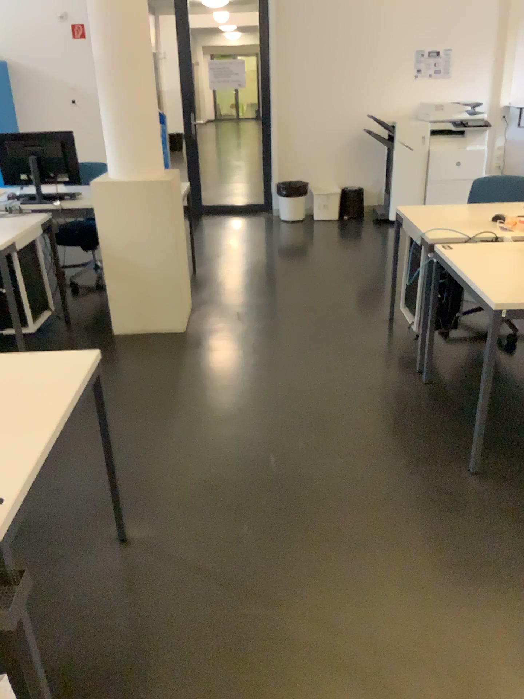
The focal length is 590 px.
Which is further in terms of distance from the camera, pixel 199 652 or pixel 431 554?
pixel 431 554

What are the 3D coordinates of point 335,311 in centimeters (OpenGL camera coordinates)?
(52, 21, -403)

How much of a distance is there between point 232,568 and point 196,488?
0.45m

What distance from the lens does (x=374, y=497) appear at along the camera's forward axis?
2.22 m

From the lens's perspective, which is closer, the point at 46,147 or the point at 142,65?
the point at 142,65

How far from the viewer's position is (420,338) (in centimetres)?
301

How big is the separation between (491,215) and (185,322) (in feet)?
6.43

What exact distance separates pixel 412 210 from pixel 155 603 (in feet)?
8.30

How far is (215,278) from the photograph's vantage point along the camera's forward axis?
4770mm

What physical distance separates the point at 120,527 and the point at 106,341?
1760mm

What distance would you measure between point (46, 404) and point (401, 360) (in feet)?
7.40

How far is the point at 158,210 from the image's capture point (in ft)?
11.5

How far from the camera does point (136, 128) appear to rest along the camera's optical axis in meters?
3.37

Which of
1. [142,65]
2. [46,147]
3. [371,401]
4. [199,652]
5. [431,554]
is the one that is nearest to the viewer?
[199,652]

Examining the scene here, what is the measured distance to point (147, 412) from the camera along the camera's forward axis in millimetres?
2854

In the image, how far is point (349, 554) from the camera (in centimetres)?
196

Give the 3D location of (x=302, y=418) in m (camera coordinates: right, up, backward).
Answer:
(0.20, -0.36, -2.77)

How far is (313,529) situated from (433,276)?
1.38 metres

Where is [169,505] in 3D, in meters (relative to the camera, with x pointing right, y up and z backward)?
(-0.35, -0.62, -2.22)

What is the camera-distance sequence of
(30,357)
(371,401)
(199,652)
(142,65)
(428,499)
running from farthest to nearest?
(142,65) > (371,401) > (428,499) > (30,357) > (199,652)

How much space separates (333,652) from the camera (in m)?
1.63

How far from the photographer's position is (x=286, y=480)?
2.34 meters

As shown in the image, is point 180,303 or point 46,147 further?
point 46,147
